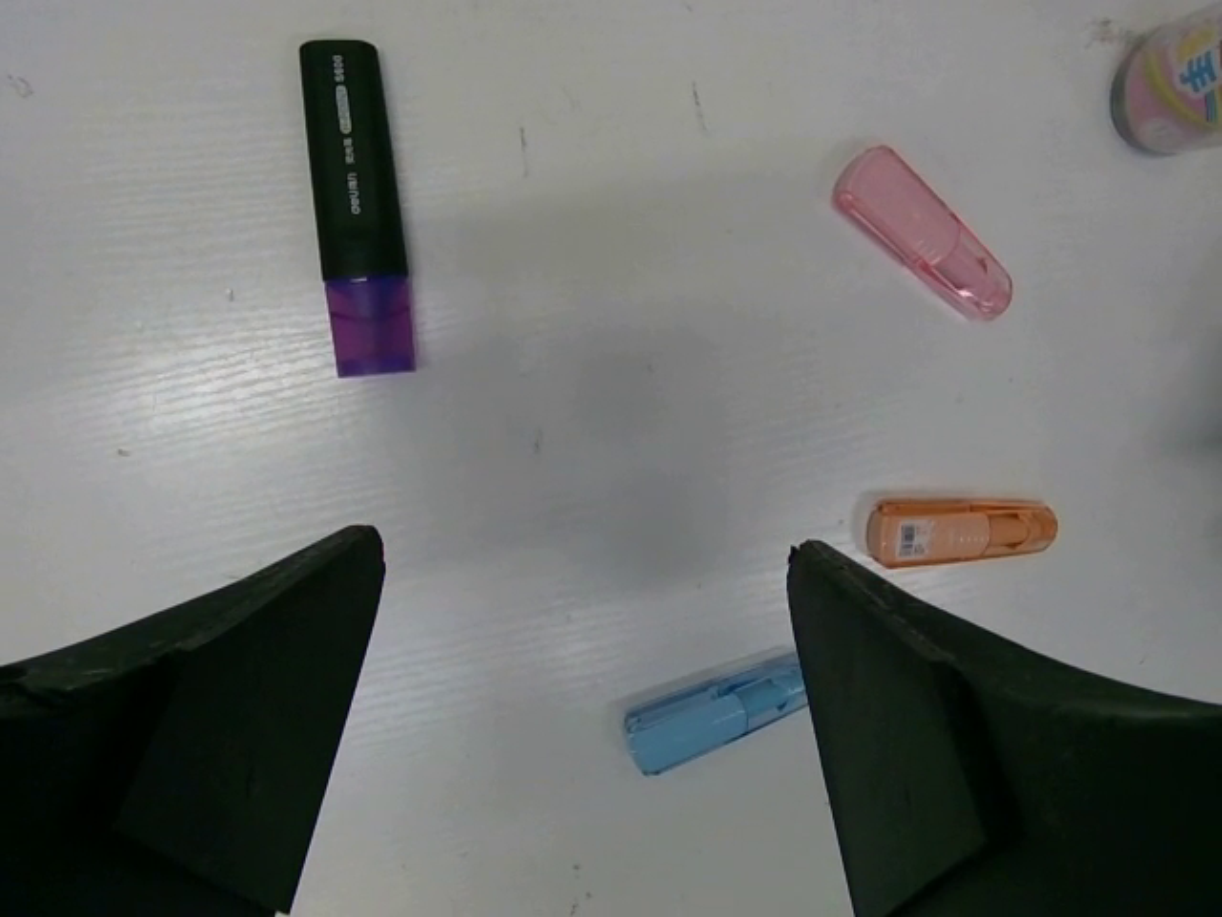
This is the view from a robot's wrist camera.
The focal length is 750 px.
Question: The purple highlighter width?
Answer: 1.0 inches

Question: Edge to edge, how wide is the pink cap at column 884, row 195?
Answer: 1.0 inches

Question: Is the blue cap at column 676, row 726 farther from the camera than the purple highlighter, or is it the other way around?
Answer: The blue cap

Question: How far back from the lens is the pink cap at column 884, row 195?
Answer: 10.8 inches

